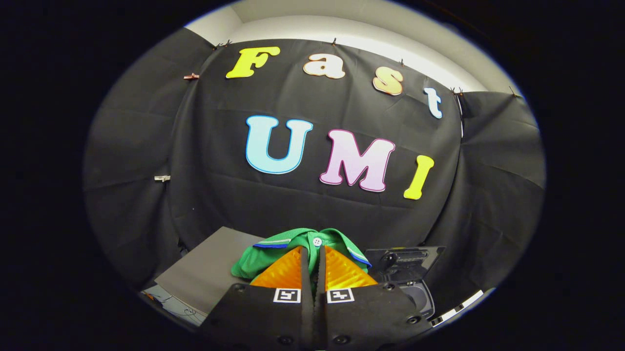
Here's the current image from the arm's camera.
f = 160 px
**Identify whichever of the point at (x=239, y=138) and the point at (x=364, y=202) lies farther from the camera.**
The point at (x=364, y=202)

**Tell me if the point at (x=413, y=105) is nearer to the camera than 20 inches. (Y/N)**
N

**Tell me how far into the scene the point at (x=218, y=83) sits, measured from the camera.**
23.5 inches

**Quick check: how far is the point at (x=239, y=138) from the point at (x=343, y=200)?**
25.6 inches

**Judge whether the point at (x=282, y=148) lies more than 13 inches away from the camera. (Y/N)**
Y

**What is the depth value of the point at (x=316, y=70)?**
25.2 inches

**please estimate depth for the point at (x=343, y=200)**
31.8 inches

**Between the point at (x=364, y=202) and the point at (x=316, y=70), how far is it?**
33.9 inches

